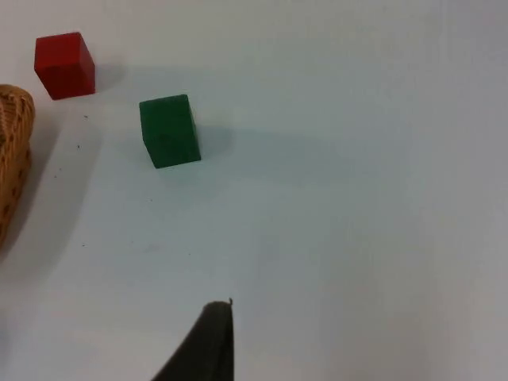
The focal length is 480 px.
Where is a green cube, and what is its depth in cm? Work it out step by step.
Position in the image: (168, 131)
Edge pixels: (162, 98), (175, 165)
Apparent span = √((175 - 162)² + (165 - 98)²) = 68 px
True span ≈ 6.7 cm
Distance from the camera = focal length · true span / apparent span = 480 · 6.7 / 68 = 47.3 cm
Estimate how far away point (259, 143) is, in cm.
50.8
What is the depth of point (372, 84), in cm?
54.1
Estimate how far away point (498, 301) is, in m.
0.41
